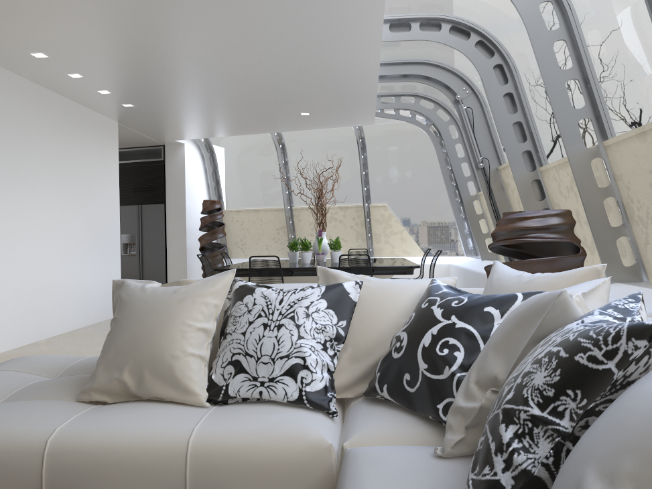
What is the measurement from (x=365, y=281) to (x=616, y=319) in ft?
4.25

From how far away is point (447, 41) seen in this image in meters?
5.83

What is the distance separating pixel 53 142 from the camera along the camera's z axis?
7.04 m

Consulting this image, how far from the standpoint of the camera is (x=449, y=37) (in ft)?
19.1

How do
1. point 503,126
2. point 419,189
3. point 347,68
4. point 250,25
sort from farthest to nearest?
point 419,189, point 347,68, point 503,126, point 250,25

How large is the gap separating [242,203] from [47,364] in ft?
29.9

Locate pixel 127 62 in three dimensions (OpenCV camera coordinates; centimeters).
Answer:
(-200, -184, 598)

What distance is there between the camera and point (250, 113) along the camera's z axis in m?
8.47

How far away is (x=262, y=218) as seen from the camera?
1180cm

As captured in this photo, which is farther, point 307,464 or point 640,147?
point 640,147

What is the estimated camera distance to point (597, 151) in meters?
4.25

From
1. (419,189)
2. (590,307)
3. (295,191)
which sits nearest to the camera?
(590,307)

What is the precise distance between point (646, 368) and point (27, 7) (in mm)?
4954

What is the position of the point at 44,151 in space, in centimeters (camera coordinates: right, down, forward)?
(-325, -107, 684)

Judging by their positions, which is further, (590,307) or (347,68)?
(347,68)

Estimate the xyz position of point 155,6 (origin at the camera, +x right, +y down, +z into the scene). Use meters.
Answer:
(-1.31, -1.84, 4.57)

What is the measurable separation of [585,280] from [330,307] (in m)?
0.91

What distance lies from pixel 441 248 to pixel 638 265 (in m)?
6.76

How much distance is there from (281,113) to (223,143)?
3.32m

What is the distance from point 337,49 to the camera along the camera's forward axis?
5.68 meters

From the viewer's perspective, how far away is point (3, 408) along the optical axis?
84.7 inches

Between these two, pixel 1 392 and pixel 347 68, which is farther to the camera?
pixel 347 68

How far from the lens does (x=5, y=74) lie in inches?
240
